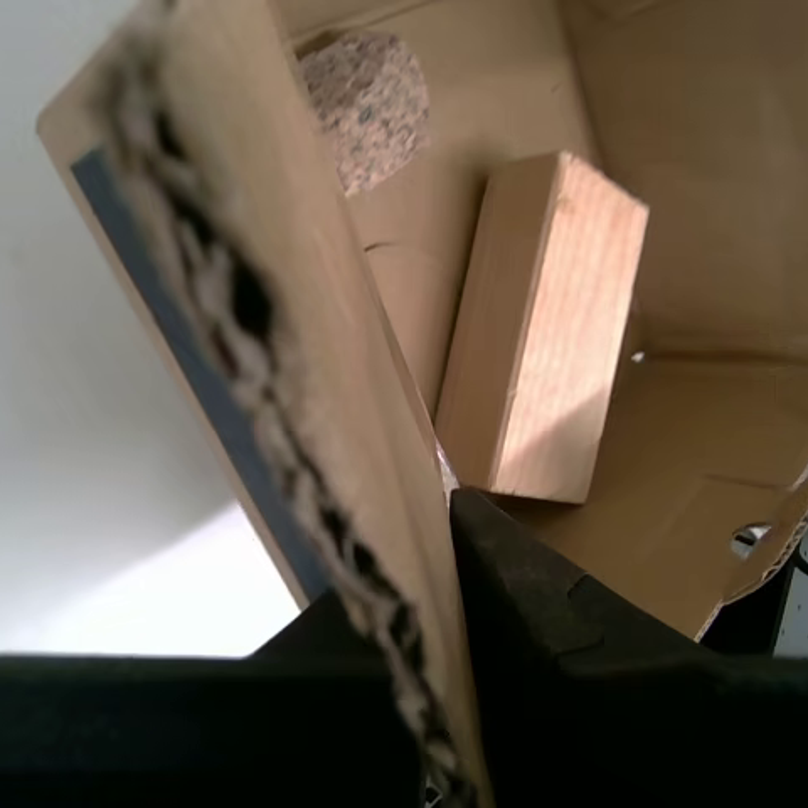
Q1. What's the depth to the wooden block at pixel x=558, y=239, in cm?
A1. 23.2 cm

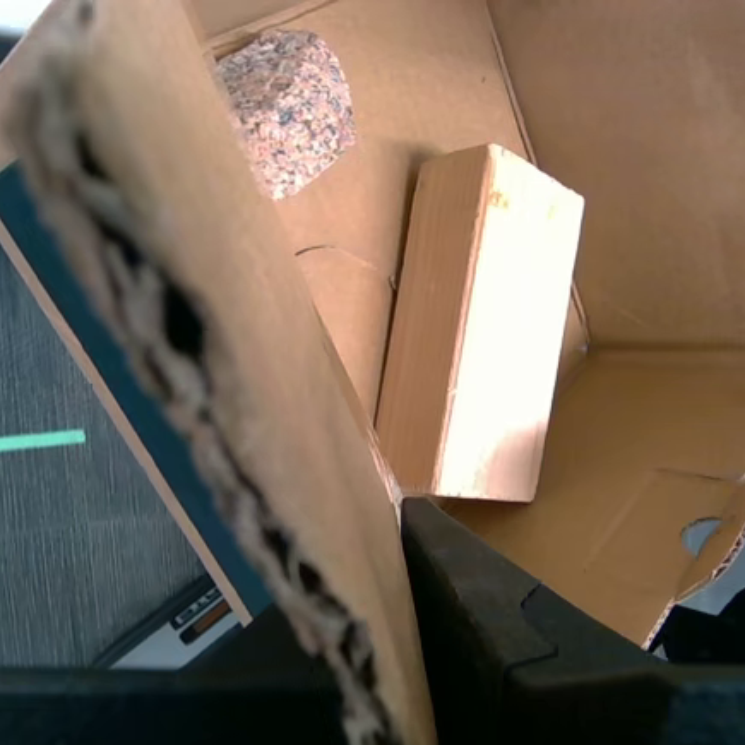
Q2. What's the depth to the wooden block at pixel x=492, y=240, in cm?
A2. 22.9 cm

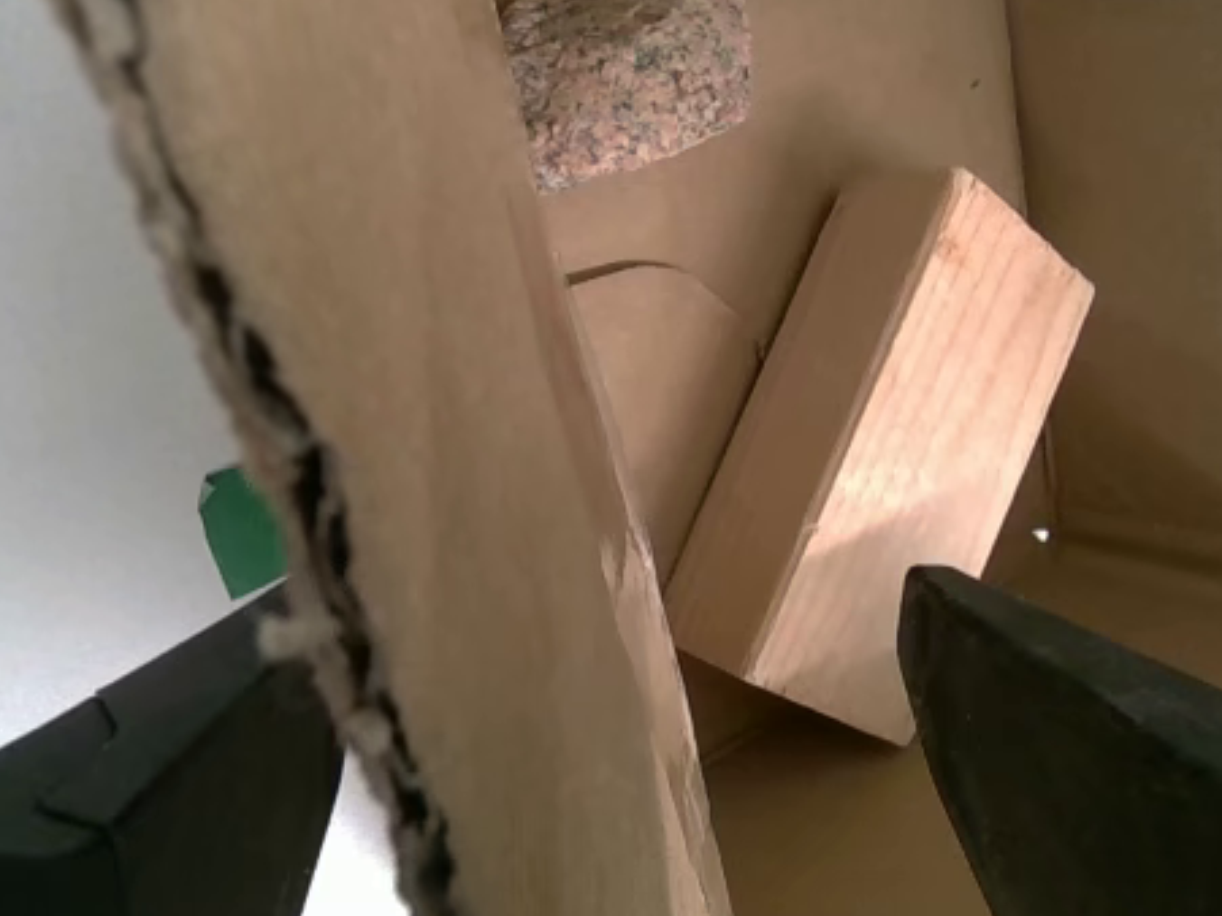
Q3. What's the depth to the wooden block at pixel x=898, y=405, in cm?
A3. 22.9 cm

